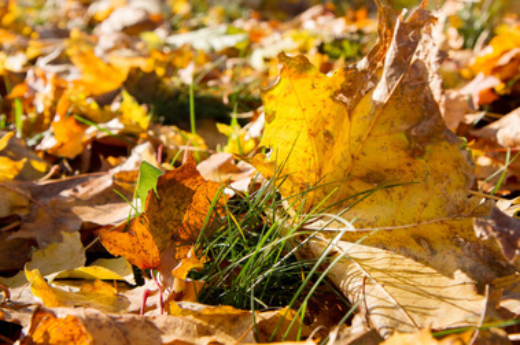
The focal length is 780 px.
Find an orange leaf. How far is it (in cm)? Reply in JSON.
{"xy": [166, 218], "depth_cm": 38.5}
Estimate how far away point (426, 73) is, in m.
0.377
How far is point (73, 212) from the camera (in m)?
0.458
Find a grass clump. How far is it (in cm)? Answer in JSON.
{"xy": [261, 255], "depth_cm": 37.7}
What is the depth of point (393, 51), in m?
0.376
